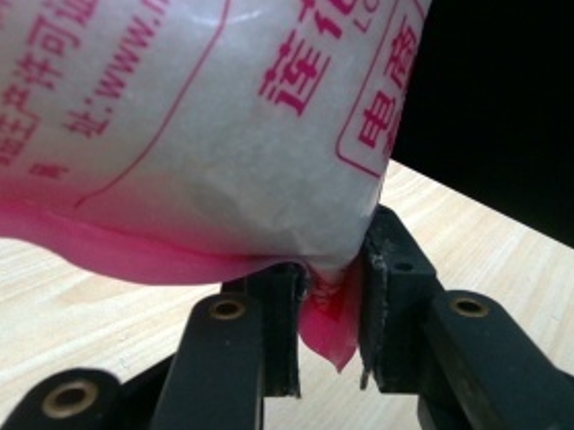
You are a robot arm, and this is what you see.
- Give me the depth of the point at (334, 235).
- 0.076 m.
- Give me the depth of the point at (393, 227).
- 0.092 m.
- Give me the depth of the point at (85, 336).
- 0.160 m.
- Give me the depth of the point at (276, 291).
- 0.078 m.
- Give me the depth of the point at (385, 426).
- 0.153 m.
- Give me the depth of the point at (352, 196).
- 0.074 m.
